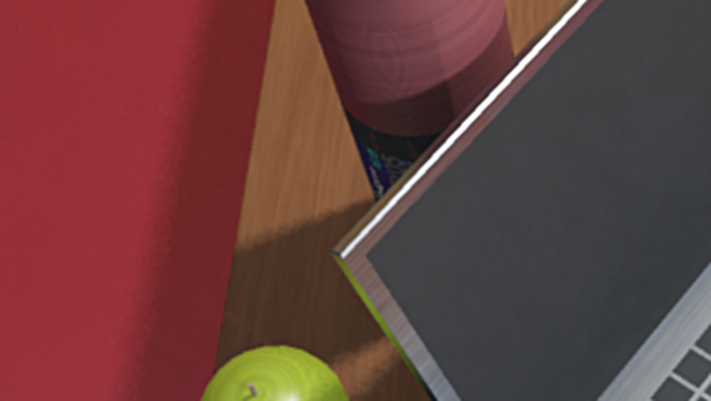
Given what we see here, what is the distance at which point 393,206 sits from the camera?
0.552 meters

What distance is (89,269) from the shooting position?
1816mm

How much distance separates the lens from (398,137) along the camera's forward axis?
2.070ft

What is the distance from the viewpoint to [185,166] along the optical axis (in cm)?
187.9

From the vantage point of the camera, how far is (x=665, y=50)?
24.98 inches

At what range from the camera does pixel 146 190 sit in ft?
6.134
